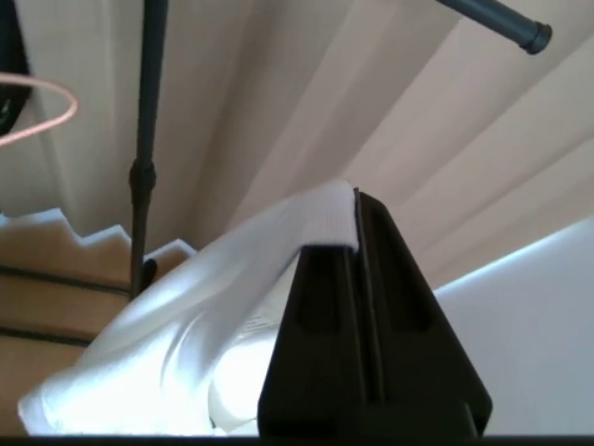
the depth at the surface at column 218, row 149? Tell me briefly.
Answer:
Maybe 37.2 in.
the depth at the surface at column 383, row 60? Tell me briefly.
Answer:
Maybe 25.6 in.
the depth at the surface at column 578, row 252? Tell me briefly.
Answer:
Maybe 37.9 in.
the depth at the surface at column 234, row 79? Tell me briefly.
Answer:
Maybe 30.1 in.
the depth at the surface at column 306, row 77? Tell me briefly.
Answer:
Maybe 27.1 in.
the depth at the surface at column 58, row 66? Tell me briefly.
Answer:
Maybe 28.7 in.
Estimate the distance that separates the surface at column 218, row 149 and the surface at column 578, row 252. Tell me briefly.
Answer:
Just about 36.2 in.
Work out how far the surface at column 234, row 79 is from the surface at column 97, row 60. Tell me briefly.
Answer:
It comes to 9.9 in.
